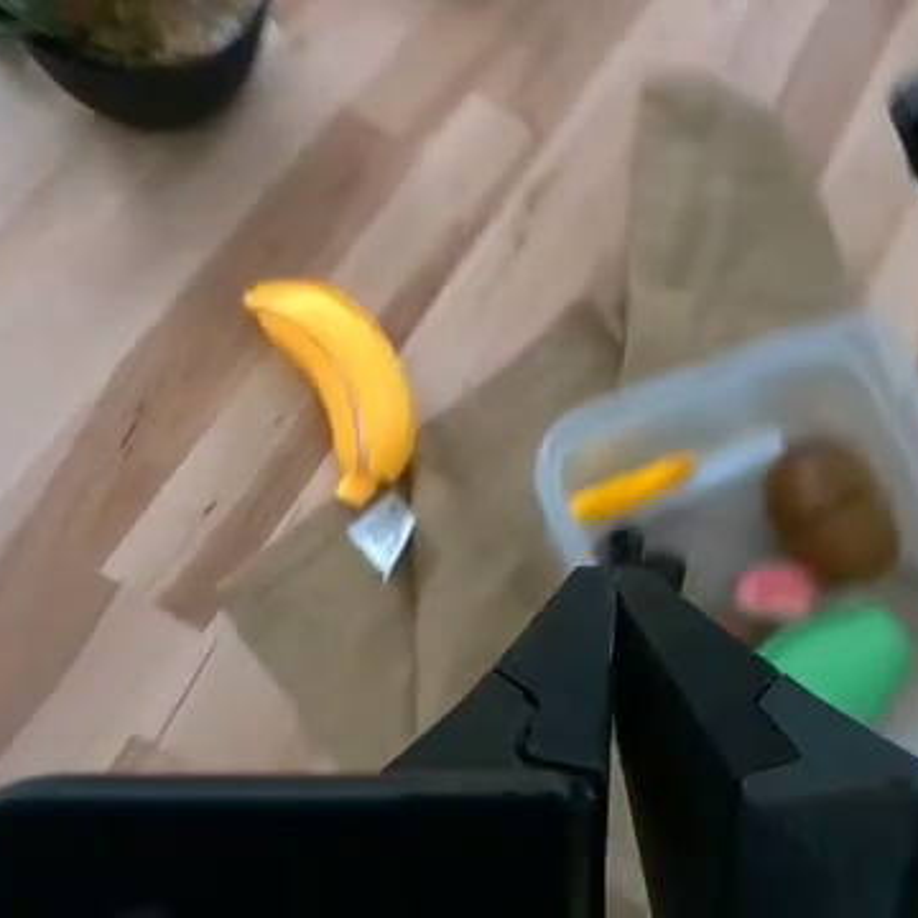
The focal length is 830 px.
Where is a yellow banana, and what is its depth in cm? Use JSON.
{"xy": [320, 327], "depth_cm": 32.2}
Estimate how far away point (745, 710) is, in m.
0.067
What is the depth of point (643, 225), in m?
0.411
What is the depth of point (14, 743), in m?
0.280
